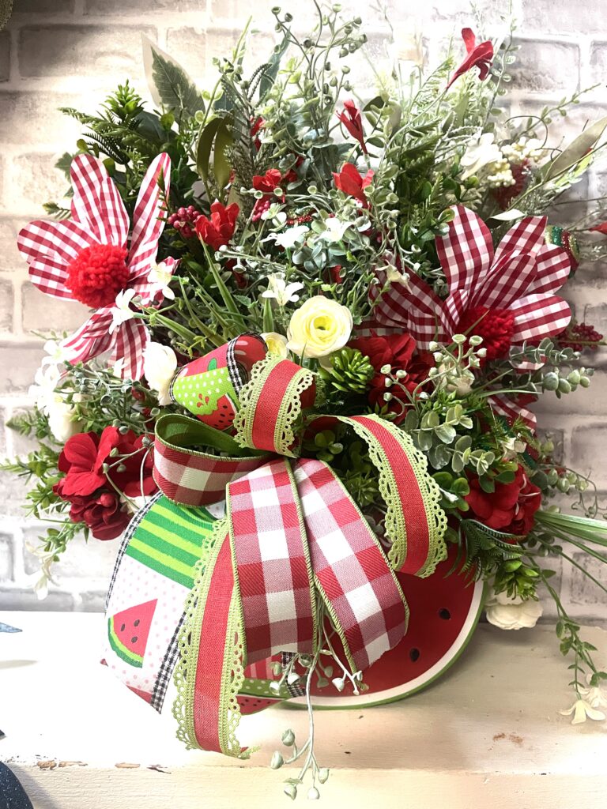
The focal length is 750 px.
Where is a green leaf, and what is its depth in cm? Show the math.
Location: (169, 80)
Edge pixels: (141, 36), (194, 114)
Size in the image = √((194 - 141)² + (114 - 36)²) = 94 px
Actual size ≈ 7.8 cm
Depth = focal length × actual size / size in the image = 750 × 7.8 / 94 = 62.2 cm
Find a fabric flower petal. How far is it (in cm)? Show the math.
Location: (148, 217)
Edge pixels: (135, 277), (163, 153)
Size in the image = √((163 - 135)² + (277 - 153)²) = 127 px
Actual size ≈ 10.4 cm
Depth = focal length × actual size / size in the image = 750 × 10.4 / 127 = 61.4 cm
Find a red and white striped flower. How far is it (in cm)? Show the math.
Location: (102, 259)
Edge pixels: (99, 355), (102, 163)
Size in the image = √((102 - 99)² + (355 - 163)²) = 192 px
Actual size ≈ 16.0 cm
Depth = focal length × actual size / size in the image = 750 × 16.0 / 192 = 62.5 cm
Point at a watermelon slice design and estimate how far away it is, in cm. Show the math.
Location: (417, 647)
Edge pixels: (258, 709), (482, 588)
Size in the image = √((482 - 258)² + (709 - 588)²) = 255 px
Actual size ≈ 20.0 cm
Depth = focal length × actual size / size in the image = 750 × 20.0 / 255 = 58.8 cm
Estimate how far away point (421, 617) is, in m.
0.59
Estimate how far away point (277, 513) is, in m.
0.48
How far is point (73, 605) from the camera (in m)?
0.74
